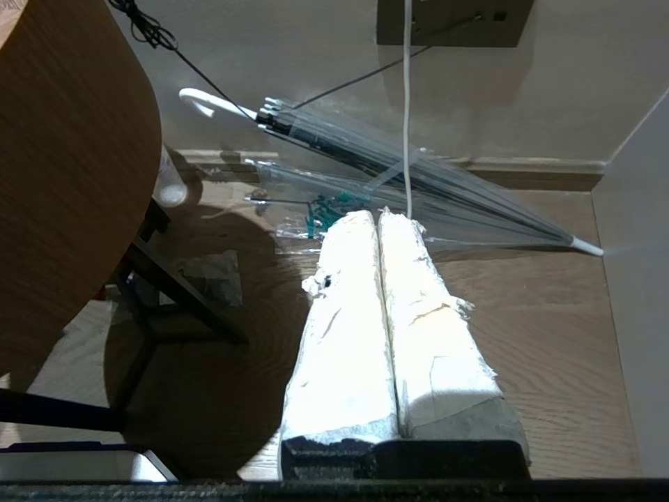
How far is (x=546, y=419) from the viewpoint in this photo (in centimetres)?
67.7

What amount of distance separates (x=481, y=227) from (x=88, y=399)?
2.273 feet

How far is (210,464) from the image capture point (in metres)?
0.673

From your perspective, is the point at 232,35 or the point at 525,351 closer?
the point at 232,35

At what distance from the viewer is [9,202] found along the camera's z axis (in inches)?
9.34

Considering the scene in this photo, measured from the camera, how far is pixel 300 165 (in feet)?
2.397

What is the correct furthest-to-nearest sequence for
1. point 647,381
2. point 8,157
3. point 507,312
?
point 507,312
point 647,381
point 8,157

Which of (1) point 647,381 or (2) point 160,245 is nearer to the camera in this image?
(1) point 647,381

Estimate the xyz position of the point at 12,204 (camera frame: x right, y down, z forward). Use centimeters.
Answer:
(-17.2, -2.5, 23.8)

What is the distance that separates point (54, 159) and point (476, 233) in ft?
2.056

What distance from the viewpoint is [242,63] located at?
61.9 centimetres

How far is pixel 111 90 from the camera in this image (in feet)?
0.986

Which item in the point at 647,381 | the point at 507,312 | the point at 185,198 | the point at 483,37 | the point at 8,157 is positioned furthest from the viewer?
the point at 185,198

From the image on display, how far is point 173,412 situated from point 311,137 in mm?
475

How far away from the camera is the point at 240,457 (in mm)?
675

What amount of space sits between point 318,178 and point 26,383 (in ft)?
1.910

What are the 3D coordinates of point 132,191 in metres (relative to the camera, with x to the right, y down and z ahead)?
(-0.150, -0.044, 0.333)

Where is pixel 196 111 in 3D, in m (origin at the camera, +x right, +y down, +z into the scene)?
(-0.218, -0.219, 0.710)

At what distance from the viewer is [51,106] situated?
0.246 m

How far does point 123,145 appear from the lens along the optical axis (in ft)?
1.040

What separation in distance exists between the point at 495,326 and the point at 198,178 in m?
0.598

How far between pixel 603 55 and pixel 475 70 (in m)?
0.154
